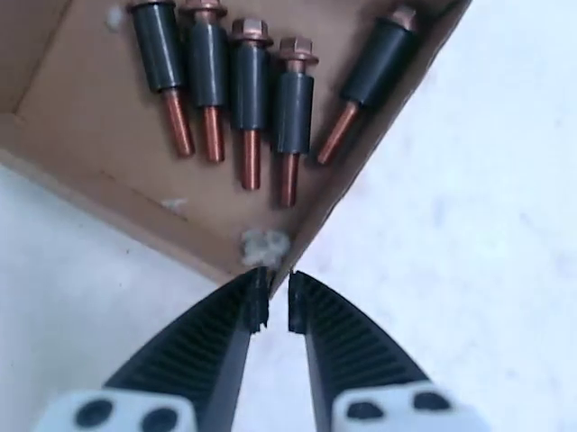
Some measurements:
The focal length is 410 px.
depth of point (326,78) 18 centimeters.
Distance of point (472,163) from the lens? 18 centimeters.
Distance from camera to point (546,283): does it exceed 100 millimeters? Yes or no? Yes.
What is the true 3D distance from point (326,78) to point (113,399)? 15 centimeters.
